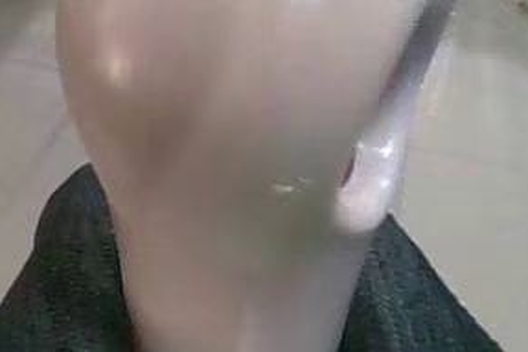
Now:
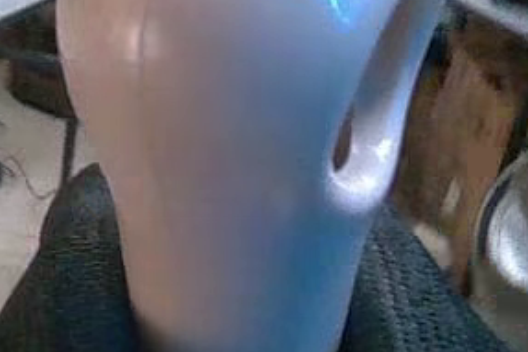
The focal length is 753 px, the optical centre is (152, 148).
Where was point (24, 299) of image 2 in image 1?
on the gripper
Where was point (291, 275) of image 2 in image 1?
on the gripper
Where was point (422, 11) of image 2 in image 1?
on the gripper
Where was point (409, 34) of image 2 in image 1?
on the gripper
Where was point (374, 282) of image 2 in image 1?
on the gripper
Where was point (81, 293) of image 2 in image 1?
on the gripper
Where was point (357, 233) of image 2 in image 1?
on the gripper
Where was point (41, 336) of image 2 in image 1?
on the gripper
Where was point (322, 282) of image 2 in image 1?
on the gripper
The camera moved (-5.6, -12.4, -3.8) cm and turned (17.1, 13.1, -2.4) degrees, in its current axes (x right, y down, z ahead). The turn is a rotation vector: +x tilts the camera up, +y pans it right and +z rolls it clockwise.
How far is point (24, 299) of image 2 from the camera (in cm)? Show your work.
Same point in image 1: it moves with the camera, so can't triangulate
Estimated depth ≈ 7.2 cm
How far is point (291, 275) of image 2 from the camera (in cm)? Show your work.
Same point in image 1: it moves with the camera, so can't triangulate
Estimated depth ≈ 5.9 cm
